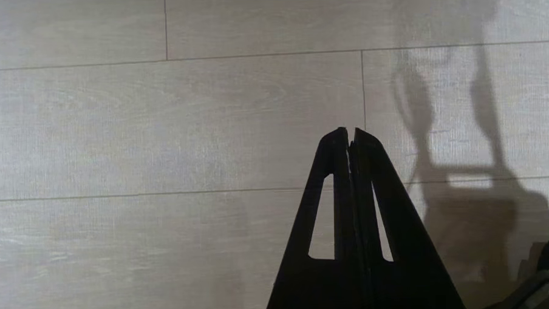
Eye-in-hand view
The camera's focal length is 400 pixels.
the spot at pixel (200, 44) depth:
0.599 meters
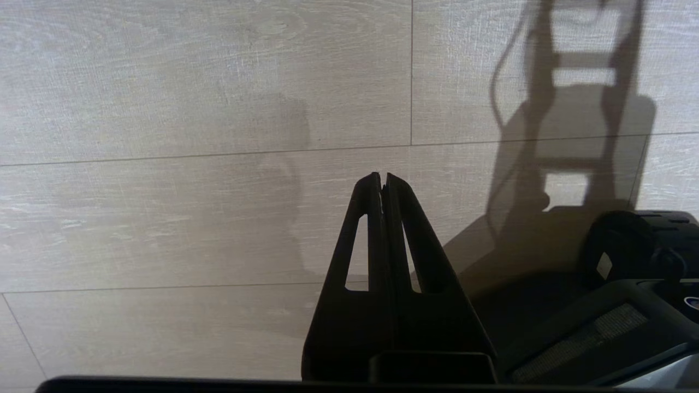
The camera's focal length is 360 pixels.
the spot at pixel (656, 351) depth:
0.246 meters
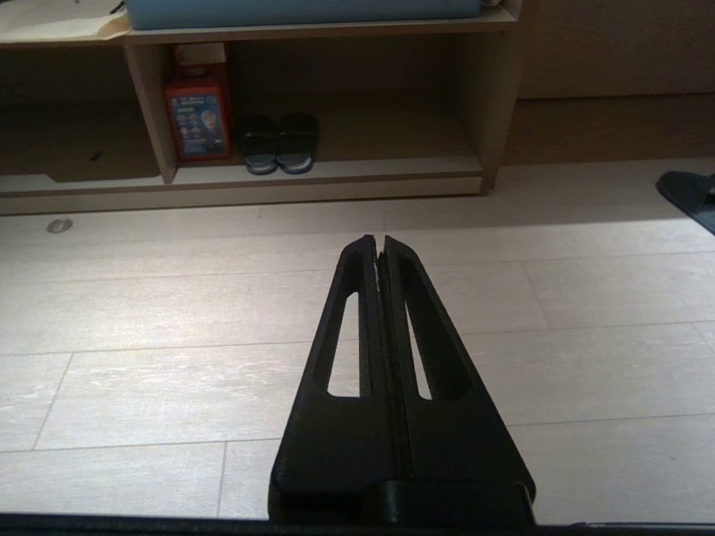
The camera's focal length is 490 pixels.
the spot at pixel (198, 218) depth:
1.201 meters
